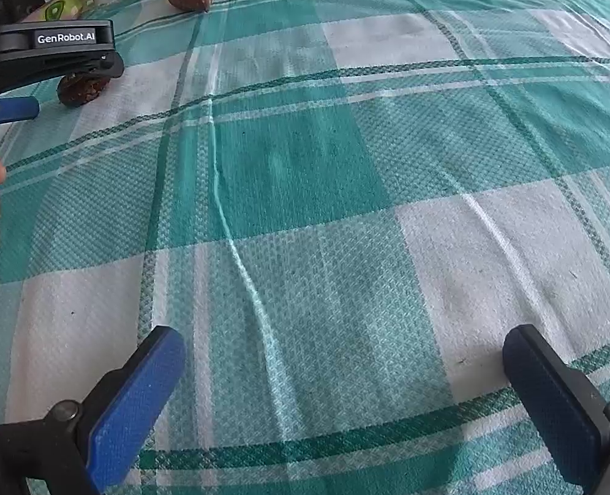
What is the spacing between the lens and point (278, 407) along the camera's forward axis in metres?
0.10

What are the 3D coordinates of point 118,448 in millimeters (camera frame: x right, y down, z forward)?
(-43, 46, 70)

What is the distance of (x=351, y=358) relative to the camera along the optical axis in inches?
4.34

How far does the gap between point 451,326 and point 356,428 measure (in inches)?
1.71

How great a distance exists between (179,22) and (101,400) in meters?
0.32

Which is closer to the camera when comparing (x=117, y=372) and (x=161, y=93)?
(x=117, y=372)

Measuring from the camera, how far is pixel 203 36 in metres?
0.25

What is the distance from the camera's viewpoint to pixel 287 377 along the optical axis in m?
0.11

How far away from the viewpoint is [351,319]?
11.7 cm

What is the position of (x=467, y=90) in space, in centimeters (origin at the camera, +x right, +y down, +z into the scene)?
(8.5, -8.3, 17.3)

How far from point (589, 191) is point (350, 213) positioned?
0.353 ft

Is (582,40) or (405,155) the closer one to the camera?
(405,155)

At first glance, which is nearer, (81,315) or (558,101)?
(81,315)

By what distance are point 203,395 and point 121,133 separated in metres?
0.16

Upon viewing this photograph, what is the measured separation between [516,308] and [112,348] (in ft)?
0.47

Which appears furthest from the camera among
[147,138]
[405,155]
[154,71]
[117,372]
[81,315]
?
[154,71]

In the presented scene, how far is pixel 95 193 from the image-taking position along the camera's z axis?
0.17 m

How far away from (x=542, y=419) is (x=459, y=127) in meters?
0.13

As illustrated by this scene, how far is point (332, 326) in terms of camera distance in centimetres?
11.7

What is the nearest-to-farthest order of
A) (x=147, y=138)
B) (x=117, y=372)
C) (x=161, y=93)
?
(x=117, y=372) < (x=147, y=138) < (x=161, y=93)

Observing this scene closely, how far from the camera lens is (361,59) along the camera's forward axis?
0.20m

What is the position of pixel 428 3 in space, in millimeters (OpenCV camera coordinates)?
(93, -190, 238)

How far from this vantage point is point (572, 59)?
0.18 metres
